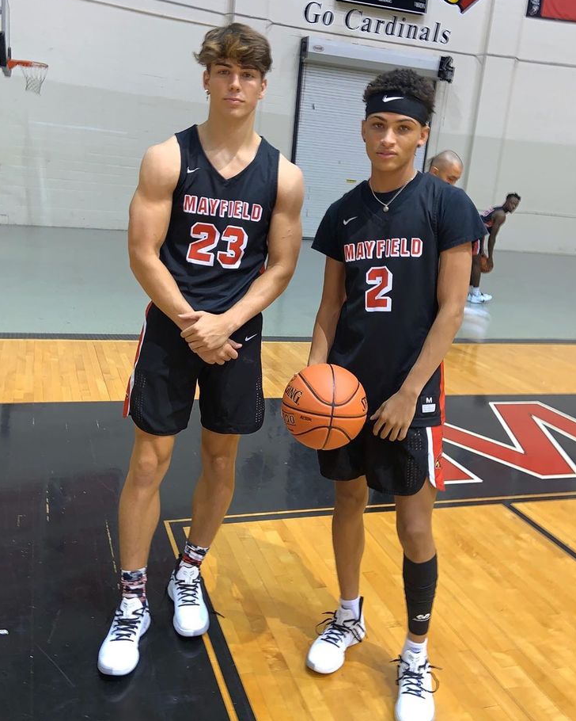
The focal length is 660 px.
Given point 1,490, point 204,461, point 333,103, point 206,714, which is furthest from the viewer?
point 333,103

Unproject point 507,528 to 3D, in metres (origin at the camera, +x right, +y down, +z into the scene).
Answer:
(0.99, 0.75, 2.96)

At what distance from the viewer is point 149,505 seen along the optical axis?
2.05m

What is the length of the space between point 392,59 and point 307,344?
8.68 m

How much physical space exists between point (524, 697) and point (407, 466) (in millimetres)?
817

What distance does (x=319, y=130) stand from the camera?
12.2 meters

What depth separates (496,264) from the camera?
477 inches

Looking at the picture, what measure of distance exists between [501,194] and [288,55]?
5.18 m

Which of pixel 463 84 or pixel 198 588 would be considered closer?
pixel 198 588

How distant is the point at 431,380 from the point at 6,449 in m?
2.36

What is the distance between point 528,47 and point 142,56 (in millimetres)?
7434

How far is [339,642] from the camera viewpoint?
6.75ft

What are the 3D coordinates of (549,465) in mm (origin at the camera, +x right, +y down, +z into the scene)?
(1473, 590, 3700)

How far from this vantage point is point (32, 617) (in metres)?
2.12

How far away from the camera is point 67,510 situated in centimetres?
278

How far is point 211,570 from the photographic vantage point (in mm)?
2515

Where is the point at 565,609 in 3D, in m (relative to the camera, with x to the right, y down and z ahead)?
(1.01, 0.90, 2.38)

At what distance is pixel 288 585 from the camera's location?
245cm

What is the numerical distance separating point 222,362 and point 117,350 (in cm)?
335

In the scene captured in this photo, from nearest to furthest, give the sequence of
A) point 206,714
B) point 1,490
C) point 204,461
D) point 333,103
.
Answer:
point 206,714 → point 204,461 → point 1,490 → point 333,103

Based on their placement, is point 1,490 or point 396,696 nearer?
point 396,696

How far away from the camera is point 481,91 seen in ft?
41.9

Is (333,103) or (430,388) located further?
(333,103)
